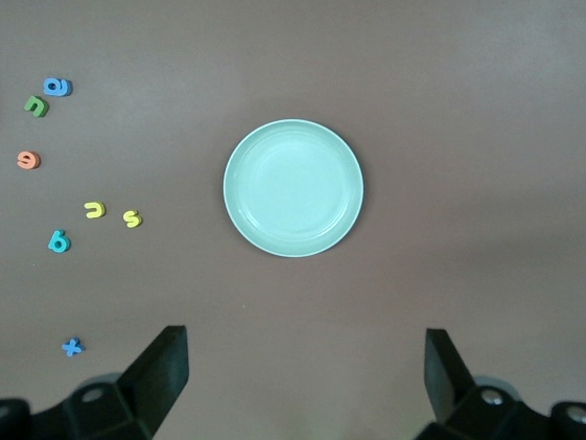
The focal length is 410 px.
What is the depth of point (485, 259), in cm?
62.3
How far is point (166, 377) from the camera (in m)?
0.131
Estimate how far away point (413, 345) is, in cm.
64.4
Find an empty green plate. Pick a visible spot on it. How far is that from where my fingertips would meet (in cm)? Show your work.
Where the fingertips would meet: at (310, 338), depth ≈ 16.4 cm
Empty green plate: at (245, 220), depth ≈ 59.5 cm
Forward = object depth − fingertip depth = 59.5 − 16.4 = 43.1 cm
Right of the fingertips ≈ -12.3 cm
Down from the fingertips ≈ -1.7 cm
Straight-line distance = √(forward² + right² + down²) = √(43.1² + (-12.3)² + (-1.7)²) = 44.9 cm
